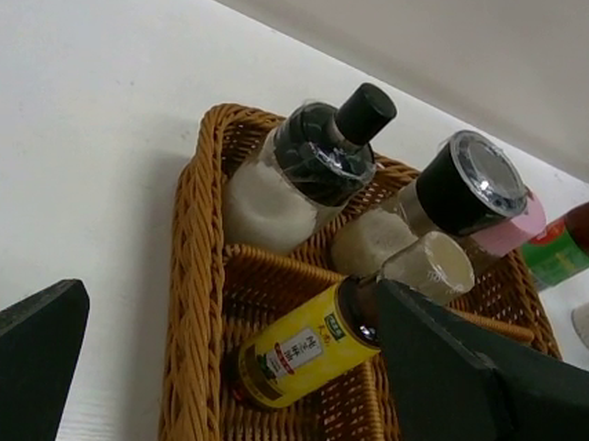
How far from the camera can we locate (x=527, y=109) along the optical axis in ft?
2.46

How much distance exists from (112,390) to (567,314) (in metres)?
0.49

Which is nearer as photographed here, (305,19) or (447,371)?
(447,371)

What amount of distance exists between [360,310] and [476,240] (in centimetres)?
18.3

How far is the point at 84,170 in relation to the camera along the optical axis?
0.34m

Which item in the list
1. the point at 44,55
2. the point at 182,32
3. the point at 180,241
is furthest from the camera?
the point at 182,32

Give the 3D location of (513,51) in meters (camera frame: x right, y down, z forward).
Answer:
(0.262, -0.203, 0.674)

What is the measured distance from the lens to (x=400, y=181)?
440 millimetres

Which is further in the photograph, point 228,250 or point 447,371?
point 228,250

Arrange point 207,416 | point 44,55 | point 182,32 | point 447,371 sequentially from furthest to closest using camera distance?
point 182,32
point 44,55
point 207,416
point 447,371

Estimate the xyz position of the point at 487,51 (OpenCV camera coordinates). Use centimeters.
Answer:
(23.1, -20.3, 67.1)

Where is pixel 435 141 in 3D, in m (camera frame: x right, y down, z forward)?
(0.162, -0.092, 0.645)

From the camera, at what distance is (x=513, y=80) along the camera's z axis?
0.71 meters

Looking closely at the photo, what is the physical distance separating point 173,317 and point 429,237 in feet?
0.51

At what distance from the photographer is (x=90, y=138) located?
360 mm

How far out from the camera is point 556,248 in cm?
50.7

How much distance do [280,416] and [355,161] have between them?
155 millimetres

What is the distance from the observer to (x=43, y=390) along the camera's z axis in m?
0.11

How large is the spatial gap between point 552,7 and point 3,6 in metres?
0.56

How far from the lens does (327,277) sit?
0.32 meters

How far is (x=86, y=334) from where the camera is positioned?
0.931 ft

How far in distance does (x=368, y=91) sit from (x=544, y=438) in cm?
23.4

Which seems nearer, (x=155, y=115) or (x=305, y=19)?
(x=155, y=115)
